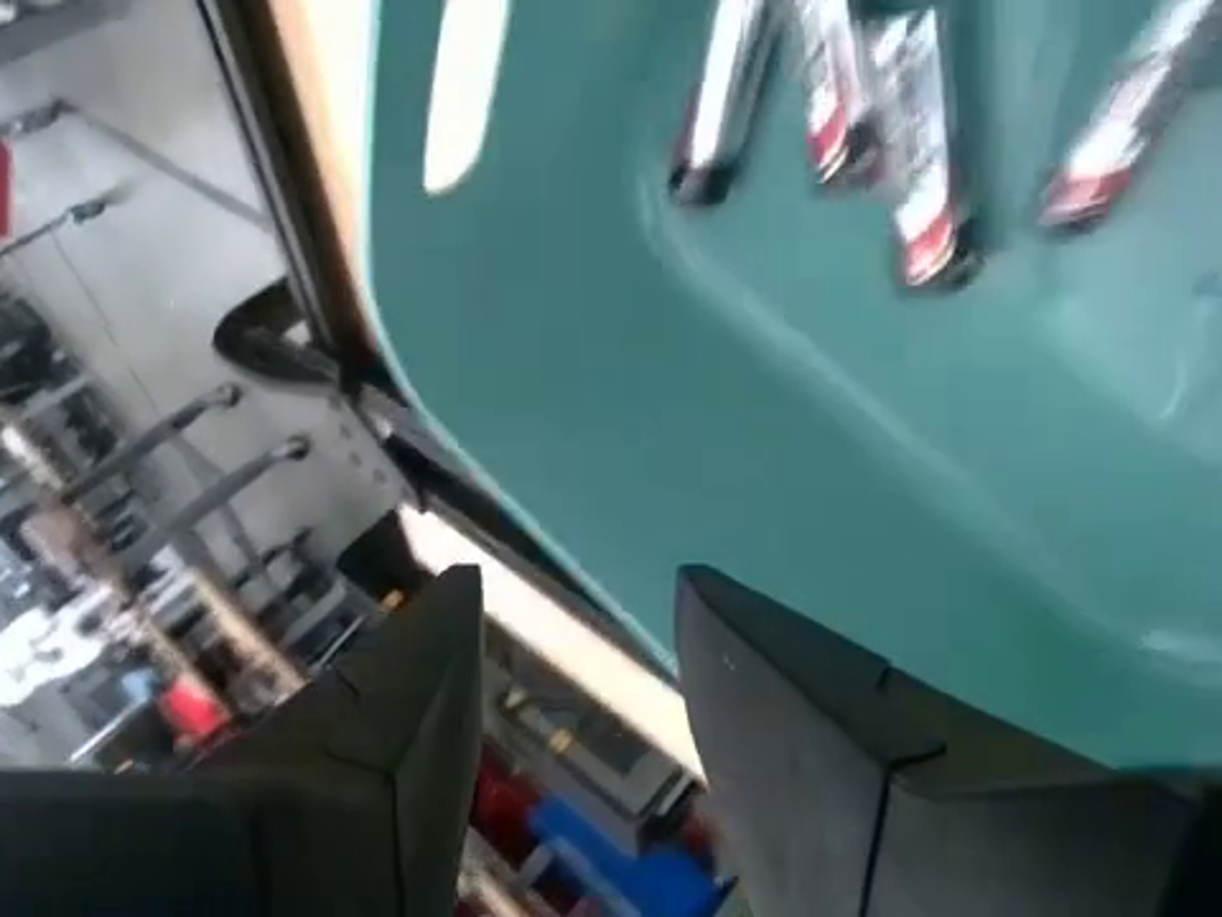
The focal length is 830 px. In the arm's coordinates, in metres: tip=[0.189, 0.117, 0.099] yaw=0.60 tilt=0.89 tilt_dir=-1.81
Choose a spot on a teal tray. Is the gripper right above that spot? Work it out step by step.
Teal tray: at (966, 467)
Going straight down, the gripper lands at: (924, 255)
Offset right in the image ≈ 0.027 m
Offset up in the image ≈ -0.049 m
Image right, in the arm's axes = (cos(yaw), sin(yaw)) = (cos(0.60), sin(0.60)) = (0.825, 0.565)
Image up, in the arm's axes = (-sin(yaw), cos(yaw)) = (-0.565, 0.825)
Move = offset right × image right + offset up × image up = 0.027 × (0.825, 0.565) + (-0.049) × (-0.565, 0.825) = (0.050, -0.025) m
Target = tip + move = (0.189, 0.117) + (0.050, -0.025) = (0.239, 0.092) m
Length of the move = √(0.050² + (-0.025)²) = 0.056 m
Lined up (within 0.02 m)? 0.056 ≥ 0.02, so no
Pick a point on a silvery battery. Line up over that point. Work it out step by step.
Silvery battery: at (1090, 182)
Going straight down, the gripper lands at: (924, 255)
Offset right in the image ≈ 0.019 m
Offset up in the image ≈ 0.020 m
Image right, in the arm's axes = (cos(yaw), sin(yaw)) = (cos(0.60), sin(0.60)) = (0.825, 0.565)
Image up, in the arm's axes = (-sin(yaw), cos(yaw)) = (-0.565, 0.825)
Move = offset right × image right + offset up × image up = 0.019 × (0.825, 0.565) + 0.020 × (-0.565, 0.825) = (0.004, 0.027) m
Target = tip + move = (0.189, 0.117) + (0.004, 0.027) = (0.193, 0.144) m
Length of the move = √(0.004² + 0.027²) = 0.027 m
Lined up before the move (within 0.02 m)? 0.027 ≥ 0.02, so no
